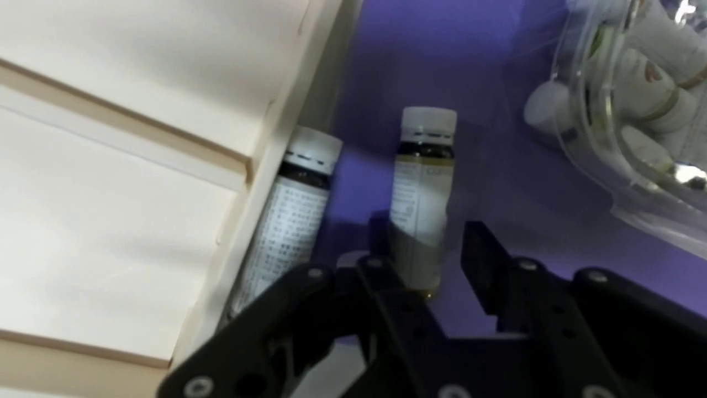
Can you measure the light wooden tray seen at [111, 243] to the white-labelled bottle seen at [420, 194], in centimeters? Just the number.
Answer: 11.6
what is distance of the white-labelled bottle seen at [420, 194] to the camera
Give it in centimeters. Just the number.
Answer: 15.5
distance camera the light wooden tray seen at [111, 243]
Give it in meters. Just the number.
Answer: 0.148
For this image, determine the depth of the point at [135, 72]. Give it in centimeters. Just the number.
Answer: 14.2
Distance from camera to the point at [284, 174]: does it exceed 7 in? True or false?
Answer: false
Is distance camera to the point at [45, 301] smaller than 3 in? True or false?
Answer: false
